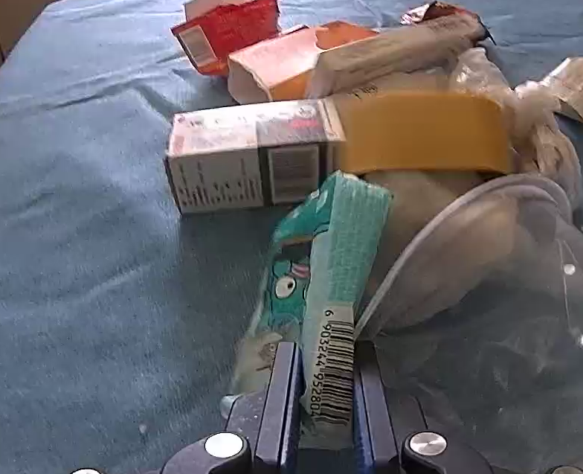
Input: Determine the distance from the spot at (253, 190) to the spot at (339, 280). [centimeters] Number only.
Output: 9.5
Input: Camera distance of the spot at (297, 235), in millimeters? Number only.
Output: 136
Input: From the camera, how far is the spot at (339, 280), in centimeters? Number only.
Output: 11.7
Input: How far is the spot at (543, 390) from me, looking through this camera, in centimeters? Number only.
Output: 14.5
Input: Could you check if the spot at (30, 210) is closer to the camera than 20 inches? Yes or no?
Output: Yes
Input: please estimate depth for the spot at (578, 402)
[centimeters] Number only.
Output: 13.9
